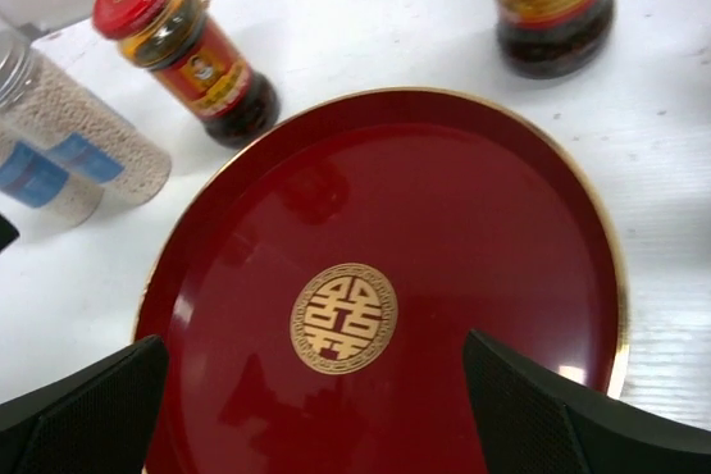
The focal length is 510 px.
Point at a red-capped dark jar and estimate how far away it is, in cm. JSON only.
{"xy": [150, 10], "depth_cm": 30.2}
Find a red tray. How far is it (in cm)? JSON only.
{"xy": [400, 219], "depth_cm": 31.5}
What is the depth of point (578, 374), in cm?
23.6
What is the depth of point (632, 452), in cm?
6.4
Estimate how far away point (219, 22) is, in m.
0.50
